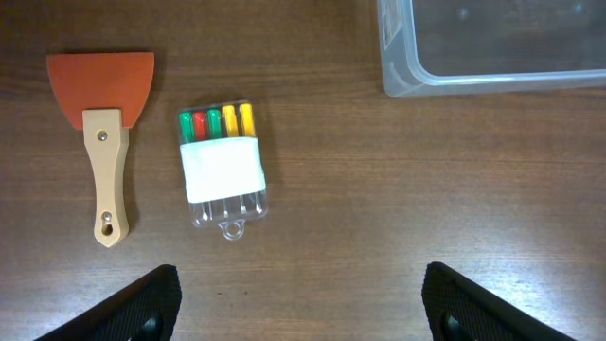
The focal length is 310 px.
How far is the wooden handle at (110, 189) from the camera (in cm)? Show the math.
Actual size: about 12.4 cm
Opposite edges: (103, 109), (115, 242)
Size in pixels = sqrt((115 - 103)^2 + (242 - 109)^2) = 134 px
Depth = focal length * actual size / size in pixels = 310 * 12.4 / 134 = 28.7 cm
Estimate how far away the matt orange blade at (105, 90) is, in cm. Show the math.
Actual size: about 8.7 cm
Opposite edges: (54, 92), (148, 89)
Size in pixels = sqrt((148 - 54)^2 + (92 - 89)^2) = 94 px
Depth = focal length * actual size / size in pixels = 310 * 8.7 / 94 = 28.7 cm
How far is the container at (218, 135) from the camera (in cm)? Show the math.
Actual size: about 13.2 cm
Opposite edges: (213, 104), (233, 240)
Size in pixels = sqrt((233 - 213)^2 + (240 - 104)^2) = 137 px
Depth = focal length * actual size / size in pixels = 310 * 13.2 / 137 = 29.9 cm
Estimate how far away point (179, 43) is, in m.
0.30
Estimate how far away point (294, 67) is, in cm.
30.5
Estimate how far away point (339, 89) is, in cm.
30.7
